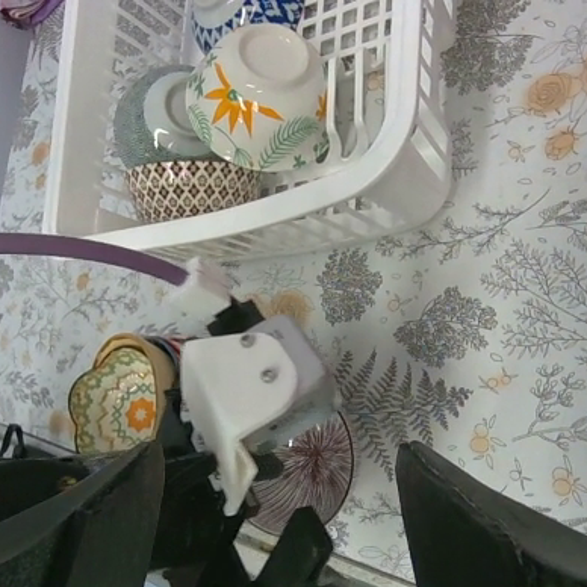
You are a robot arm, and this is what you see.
the orange flower located at (x=227, y=99) forward offset from the fingertips along the gripper's pointing direction ... 340 millimetres
L/R offset from the jaws to the flower bowl located at (x=257, y=90) ... Left by 18 millimetres
the orange flower located at (x=227, y=99) left or right of hand ... Left
